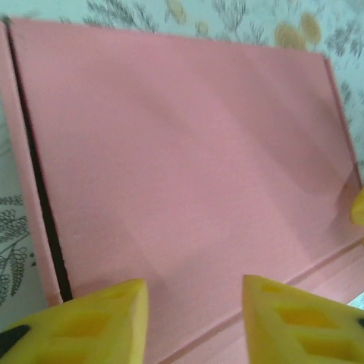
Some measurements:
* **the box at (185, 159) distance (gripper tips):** 6.1 cm
